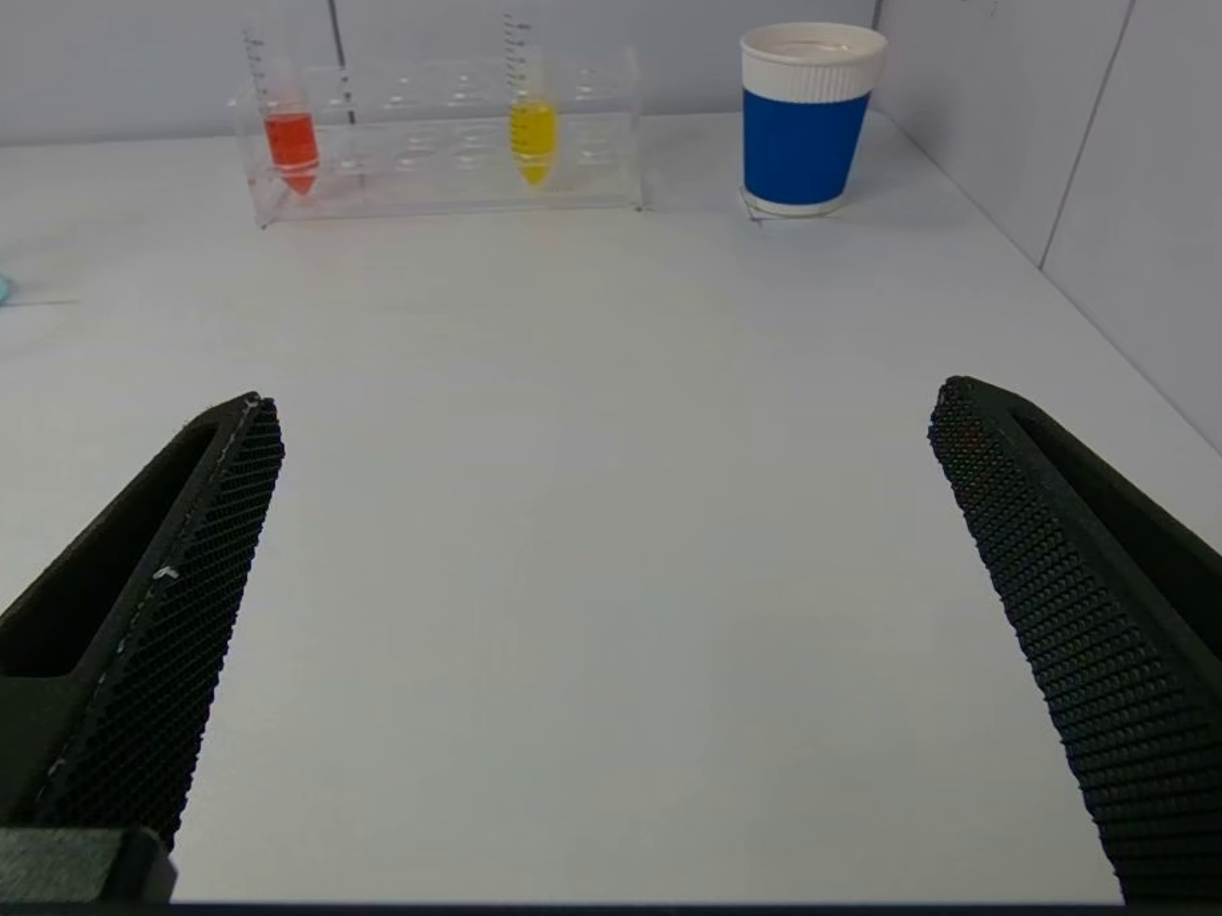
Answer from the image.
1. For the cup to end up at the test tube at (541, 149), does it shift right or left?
Left.
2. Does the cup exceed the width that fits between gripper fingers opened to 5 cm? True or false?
True.
